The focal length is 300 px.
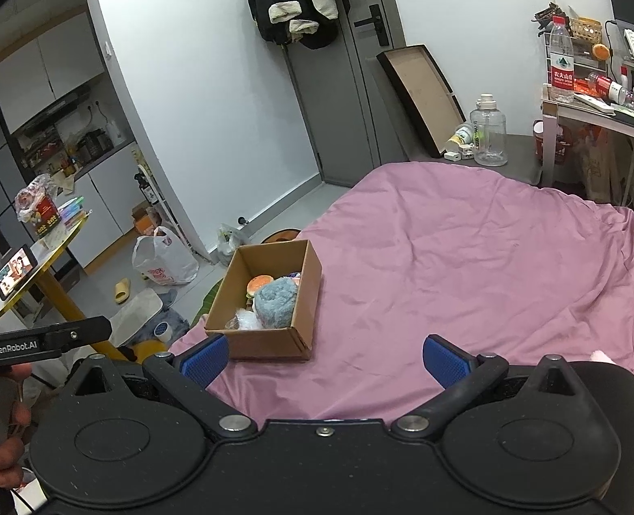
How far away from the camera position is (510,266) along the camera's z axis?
44.8 cm

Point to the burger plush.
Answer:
(260, 284)

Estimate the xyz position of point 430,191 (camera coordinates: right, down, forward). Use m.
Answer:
(0.274, -0.162, 0.689)

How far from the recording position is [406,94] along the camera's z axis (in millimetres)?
838

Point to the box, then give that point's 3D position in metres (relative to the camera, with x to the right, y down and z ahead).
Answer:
(271, 344), at (-0.068, 0.126, 0.428)

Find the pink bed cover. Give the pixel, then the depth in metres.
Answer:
[478, 271], 0.465 metres

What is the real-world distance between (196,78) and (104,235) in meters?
1.58

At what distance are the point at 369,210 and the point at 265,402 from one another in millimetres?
483

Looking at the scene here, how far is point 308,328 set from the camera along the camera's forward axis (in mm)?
452

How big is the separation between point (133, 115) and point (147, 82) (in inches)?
6.54

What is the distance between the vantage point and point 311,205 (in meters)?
1.77

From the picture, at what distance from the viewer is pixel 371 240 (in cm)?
62.4

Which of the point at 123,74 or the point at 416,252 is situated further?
the point at 123,74

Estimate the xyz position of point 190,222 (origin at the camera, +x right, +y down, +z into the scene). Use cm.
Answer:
(-63.1, -17.7, 141.9)

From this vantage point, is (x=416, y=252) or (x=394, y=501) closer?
(x=394, y=501)

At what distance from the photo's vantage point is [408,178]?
0.76m

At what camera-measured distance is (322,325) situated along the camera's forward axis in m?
0.50

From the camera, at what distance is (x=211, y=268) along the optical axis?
5.029ft

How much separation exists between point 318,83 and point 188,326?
4.565 feet

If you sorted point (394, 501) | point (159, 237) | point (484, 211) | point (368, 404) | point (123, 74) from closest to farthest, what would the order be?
point (394, 501)
point (368, 404)
point (484, 211)
point (123, 74)
point (159, 237)
